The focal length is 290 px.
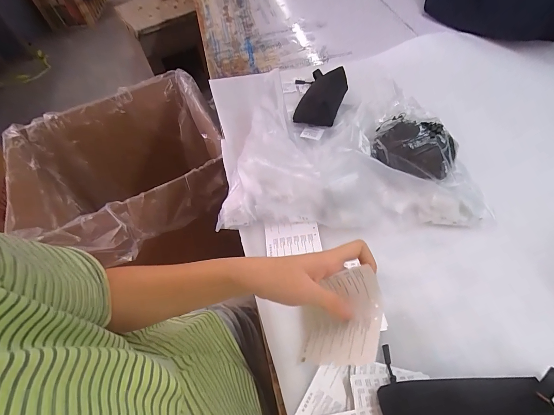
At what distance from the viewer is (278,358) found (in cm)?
38.8

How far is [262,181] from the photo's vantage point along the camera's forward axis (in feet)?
1.588

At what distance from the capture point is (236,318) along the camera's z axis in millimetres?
489

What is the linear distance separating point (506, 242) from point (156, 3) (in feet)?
7.225

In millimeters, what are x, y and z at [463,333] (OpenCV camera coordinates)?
(255, 172, 395)

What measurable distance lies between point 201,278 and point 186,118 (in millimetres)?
937

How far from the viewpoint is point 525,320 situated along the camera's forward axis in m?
0.396

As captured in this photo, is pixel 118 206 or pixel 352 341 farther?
pixel 118 206

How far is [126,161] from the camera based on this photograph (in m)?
1.133

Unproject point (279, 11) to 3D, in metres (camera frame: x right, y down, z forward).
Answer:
(0.008, -0.677, 0.999)

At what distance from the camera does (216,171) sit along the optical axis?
83.5 cm

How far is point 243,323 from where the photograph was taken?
48.6 centimetres

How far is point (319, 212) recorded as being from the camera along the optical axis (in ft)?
1.590

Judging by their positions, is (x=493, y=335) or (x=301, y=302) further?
(x=493, y=335)

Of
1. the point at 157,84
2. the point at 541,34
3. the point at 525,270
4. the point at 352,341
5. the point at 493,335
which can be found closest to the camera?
the point at 352,341

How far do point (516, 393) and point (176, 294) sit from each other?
0.400m

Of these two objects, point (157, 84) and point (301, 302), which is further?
point (157, 84)

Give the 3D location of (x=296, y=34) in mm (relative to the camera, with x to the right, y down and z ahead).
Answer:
(59, -526, 883)

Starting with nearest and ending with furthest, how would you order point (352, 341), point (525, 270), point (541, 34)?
point (352, 341) < point (525, 270) < point (541, 34)

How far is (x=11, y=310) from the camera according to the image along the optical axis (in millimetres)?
193

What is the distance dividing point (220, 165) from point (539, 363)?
0.743 meters

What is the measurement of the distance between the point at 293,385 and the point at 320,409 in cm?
4.0

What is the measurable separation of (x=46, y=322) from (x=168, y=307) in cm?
11.7
